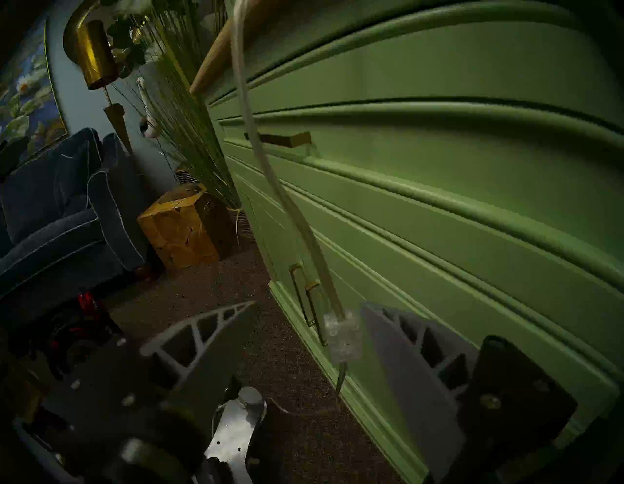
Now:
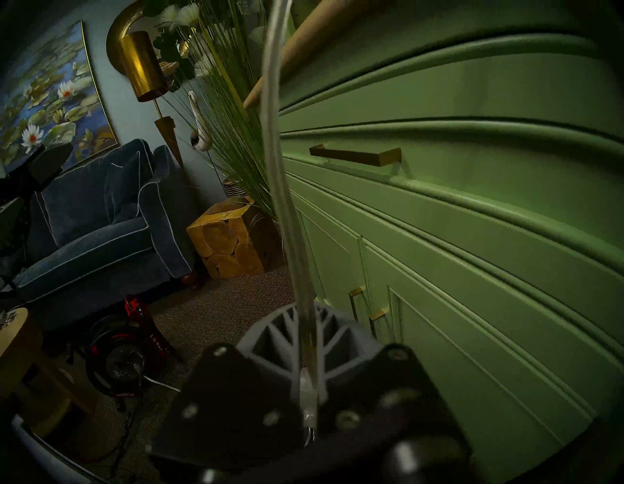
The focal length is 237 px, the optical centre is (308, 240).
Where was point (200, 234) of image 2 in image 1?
[152, 224]
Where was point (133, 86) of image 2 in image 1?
[85, 74]
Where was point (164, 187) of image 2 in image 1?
[113, 177]
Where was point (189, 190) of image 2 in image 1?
[139, 179]
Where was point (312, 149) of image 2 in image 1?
[246, 134]
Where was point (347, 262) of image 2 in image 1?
[287, 240]
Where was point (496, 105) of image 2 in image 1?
[359, 90]
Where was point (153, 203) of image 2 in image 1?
[102, 193]
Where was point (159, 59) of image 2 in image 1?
[111, 46]
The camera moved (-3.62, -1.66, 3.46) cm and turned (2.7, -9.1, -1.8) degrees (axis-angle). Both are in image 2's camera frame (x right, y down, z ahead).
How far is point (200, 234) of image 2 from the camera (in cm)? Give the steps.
Match in image 1: (152, 224)
Lens distortion: too large to triangulate
Depth ~ 126.2 cm
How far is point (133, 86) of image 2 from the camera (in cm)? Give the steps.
Match in image 1: (85, 74)
Lens distortion: too large to triangulate
Depth ~ 121.6 cm
